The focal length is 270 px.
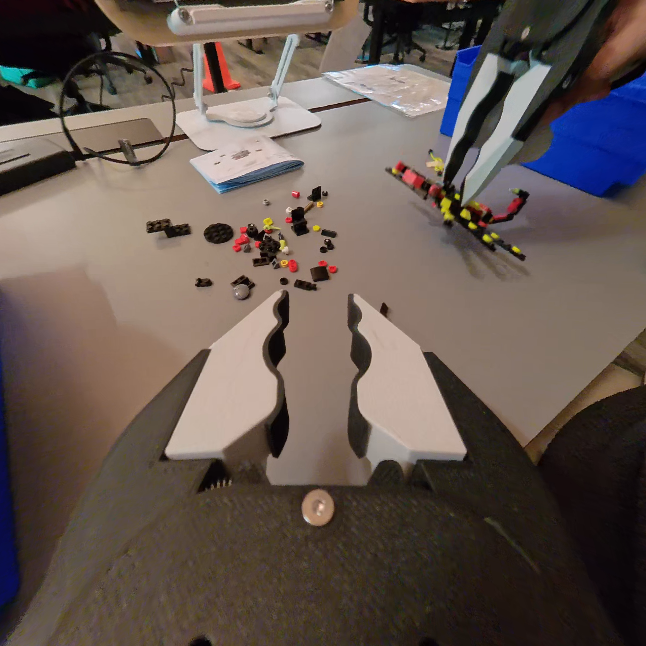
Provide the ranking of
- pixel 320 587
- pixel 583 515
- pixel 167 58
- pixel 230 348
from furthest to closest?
pixel 167 58
pixel 583 515
pixel 230 348
pixel 320 587

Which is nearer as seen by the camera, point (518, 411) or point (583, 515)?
point (583, 515)

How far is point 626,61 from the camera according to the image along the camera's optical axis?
0.181m

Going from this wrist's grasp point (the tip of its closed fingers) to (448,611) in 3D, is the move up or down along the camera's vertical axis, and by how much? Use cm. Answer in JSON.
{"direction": "down", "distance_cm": 5.6}

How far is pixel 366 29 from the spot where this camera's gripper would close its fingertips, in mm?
2985

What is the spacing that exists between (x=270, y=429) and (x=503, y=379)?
216 millimetres

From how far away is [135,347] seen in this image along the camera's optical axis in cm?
22.1

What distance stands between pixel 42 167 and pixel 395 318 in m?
0.480

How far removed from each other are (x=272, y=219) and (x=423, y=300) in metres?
0.199

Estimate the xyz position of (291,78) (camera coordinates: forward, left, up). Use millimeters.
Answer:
(2816, 330, 2540)

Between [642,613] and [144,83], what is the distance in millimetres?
3908

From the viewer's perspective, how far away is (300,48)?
352.2cm

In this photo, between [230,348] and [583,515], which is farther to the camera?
[583,515]

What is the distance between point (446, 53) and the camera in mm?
3441

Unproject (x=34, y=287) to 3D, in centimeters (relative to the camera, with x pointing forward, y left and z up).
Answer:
(25.2, 26.9, 3.3)

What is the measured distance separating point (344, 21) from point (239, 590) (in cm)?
59.2

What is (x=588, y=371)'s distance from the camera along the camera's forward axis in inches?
8.72

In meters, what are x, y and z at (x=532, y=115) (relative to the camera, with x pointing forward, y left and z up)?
(0.194, -0.150, 0.148)

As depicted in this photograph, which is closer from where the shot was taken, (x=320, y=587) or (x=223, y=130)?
(x=320, y=587)

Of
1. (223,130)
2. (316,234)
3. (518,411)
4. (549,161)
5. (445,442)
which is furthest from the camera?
(223,130)

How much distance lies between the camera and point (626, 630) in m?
0.115

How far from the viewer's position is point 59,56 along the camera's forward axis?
144.6cm

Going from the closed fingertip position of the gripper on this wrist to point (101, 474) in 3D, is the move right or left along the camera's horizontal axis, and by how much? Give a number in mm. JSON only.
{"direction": "left", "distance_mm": 48}

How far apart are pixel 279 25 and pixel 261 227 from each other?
27.1cm

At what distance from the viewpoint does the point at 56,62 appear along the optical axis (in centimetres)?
147.1

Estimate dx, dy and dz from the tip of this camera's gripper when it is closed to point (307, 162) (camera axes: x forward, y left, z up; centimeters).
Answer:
(25.5, 2.4, 22.8)

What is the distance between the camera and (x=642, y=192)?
38.6cm
